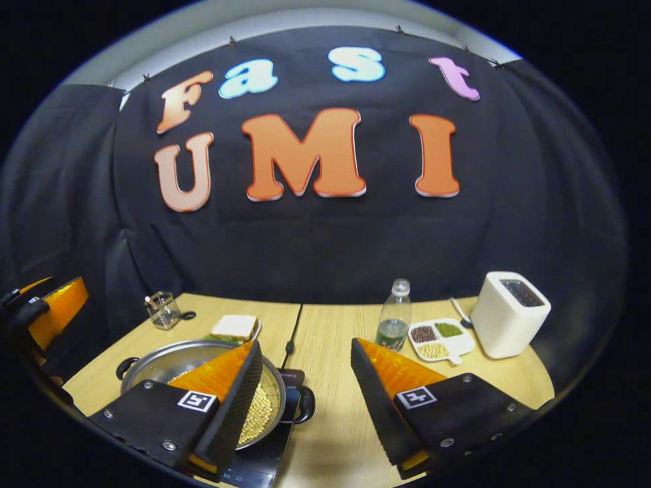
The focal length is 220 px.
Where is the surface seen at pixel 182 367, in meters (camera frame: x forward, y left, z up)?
(0.248, 0.236, -0.239)

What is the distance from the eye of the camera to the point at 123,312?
0.62m

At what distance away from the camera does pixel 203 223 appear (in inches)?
25.12

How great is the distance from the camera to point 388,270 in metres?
0.67

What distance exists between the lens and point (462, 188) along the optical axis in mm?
574

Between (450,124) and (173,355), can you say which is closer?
(173,355)

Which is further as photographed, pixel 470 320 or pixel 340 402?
pixel 470 320

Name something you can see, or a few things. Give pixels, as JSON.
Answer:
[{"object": "counter", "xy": [505, 378]}, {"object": "black induction cooktop", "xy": [264, 457]}]

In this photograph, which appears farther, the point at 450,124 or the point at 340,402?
the point at 450,124

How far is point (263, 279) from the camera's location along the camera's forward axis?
707 mm

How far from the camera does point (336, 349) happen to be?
440 mm

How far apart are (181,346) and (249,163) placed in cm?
56.7

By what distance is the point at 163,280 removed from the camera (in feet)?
2.31

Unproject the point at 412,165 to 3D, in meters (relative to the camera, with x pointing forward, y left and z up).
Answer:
(0.572, -0.265, 0.263)

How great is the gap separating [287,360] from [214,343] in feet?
0.60

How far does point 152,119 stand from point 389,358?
942mm

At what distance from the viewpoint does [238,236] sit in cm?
65.6

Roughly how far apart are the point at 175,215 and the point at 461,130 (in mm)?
1033
